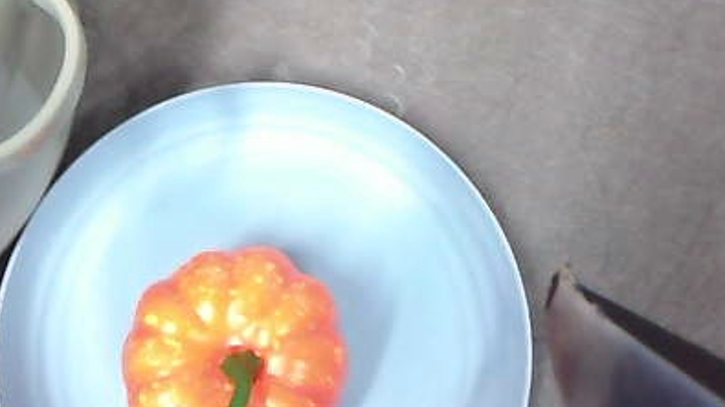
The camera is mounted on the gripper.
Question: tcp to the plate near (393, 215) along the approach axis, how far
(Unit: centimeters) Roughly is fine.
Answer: about 19cm

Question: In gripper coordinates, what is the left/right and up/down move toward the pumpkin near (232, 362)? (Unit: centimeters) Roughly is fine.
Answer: left: 1cm; down: 9cm

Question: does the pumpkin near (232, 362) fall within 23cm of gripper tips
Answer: yep

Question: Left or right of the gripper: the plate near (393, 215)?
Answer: right

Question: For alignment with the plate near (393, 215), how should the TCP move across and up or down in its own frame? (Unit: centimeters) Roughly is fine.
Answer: right: 6cm; down: 8cm

